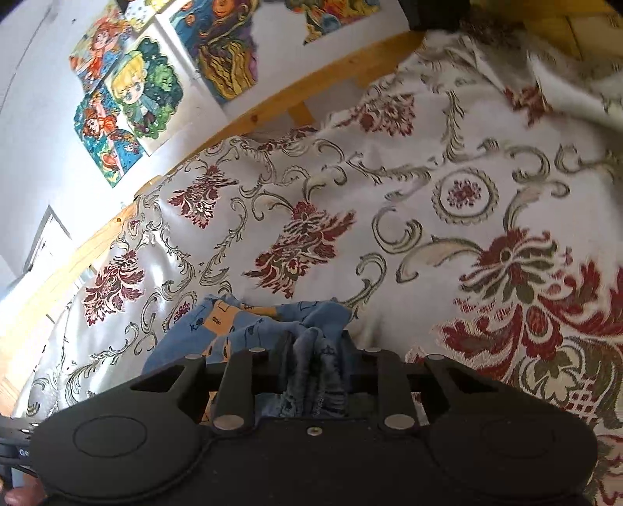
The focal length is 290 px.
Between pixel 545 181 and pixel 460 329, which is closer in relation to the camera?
pixel 460 329

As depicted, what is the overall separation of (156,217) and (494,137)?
0.596 metres

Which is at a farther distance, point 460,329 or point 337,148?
point 337,148

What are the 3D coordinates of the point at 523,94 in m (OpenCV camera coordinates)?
(0.234, -0.195, 0.219)

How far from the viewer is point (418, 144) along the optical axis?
0.352m

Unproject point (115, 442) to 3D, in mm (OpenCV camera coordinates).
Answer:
(-41, 35, 40)

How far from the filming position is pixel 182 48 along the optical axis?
587 mm

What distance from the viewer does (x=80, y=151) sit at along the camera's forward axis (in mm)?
781

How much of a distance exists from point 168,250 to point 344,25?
67.6cm

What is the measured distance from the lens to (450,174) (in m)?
0.264

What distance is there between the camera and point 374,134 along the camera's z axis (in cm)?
38.9

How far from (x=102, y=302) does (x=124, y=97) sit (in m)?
0.718

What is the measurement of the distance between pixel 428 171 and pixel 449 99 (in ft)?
0.375

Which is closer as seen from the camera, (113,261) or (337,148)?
(337,148)

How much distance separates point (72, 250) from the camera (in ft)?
3.454

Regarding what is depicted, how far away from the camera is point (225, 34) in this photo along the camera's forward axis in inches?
22.37

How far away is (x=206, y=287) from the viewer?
391mm

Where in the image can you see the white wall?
(35, 116)
